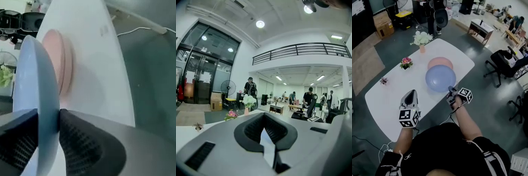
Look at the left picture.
1. How much distance separates the camera from point <5, 57>? In centimeters, please. Digits only.
260.9
2. Please report the distance between the lens and point <141, 108>. In centimeters, please. Digits only.
103.5
3. Report the depth value at point <135, 35>. In centimeters, please. Digits only.
103.6
